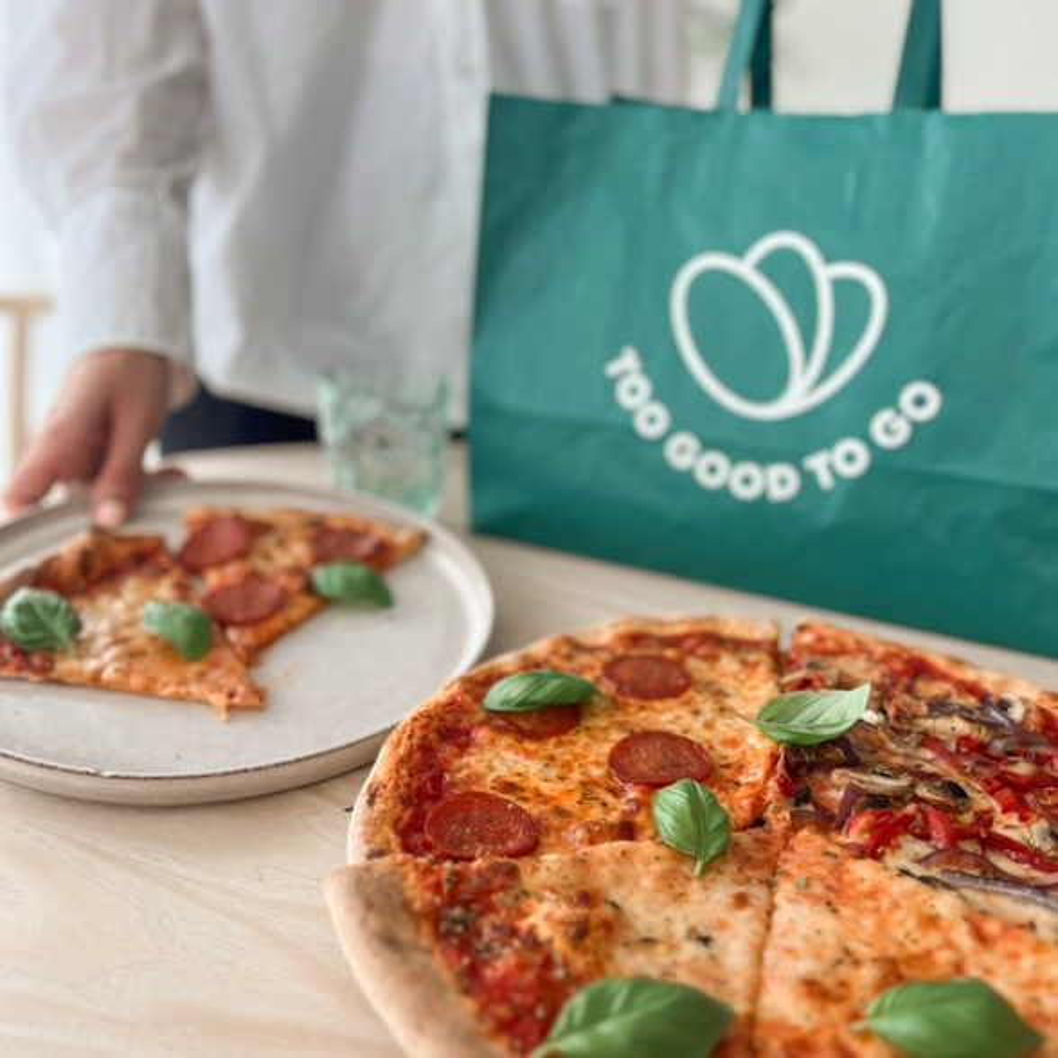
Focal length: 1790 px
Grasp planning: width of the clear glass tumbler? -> 3.3 inches
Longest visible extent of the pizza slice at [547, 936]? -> 6.2 inches
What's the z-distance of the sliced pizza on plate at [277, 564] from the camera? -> 38.4 inches
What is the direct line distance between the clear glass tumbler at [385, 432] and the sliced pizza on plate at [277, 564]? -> 4.5 inches
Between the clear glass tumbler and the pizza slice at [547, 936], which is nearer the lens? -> The pizza slice
